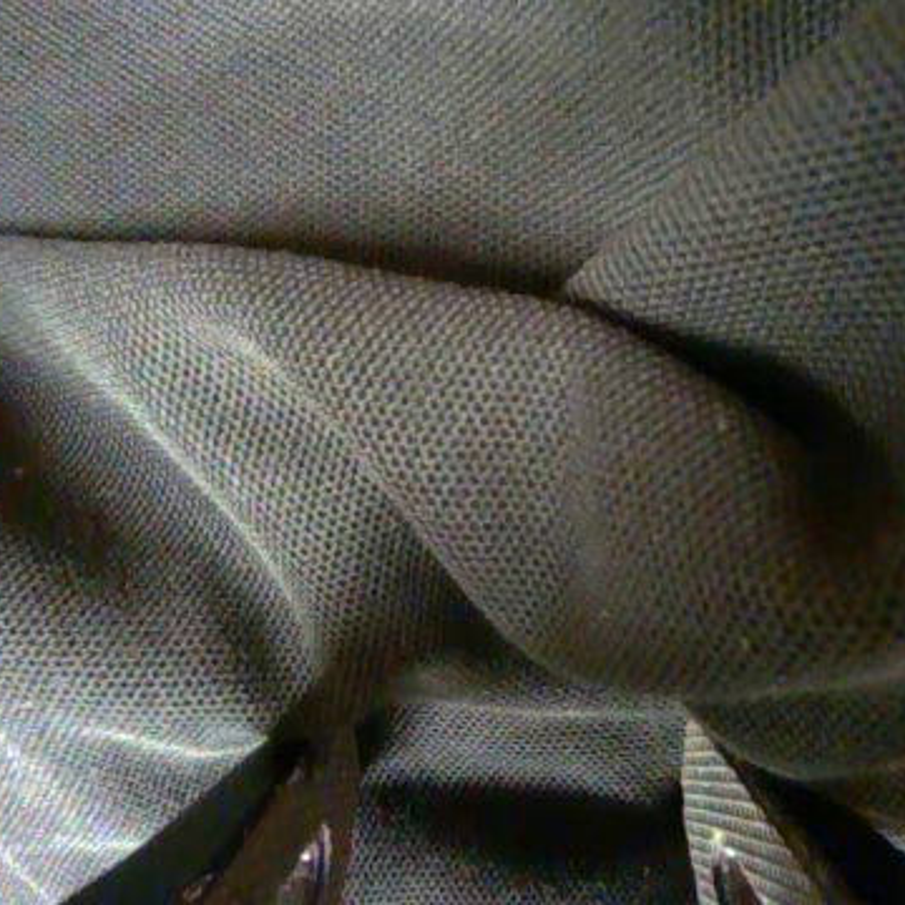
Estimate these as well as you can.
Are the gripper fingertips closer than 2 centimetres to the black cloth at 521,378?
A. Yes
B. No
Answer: B
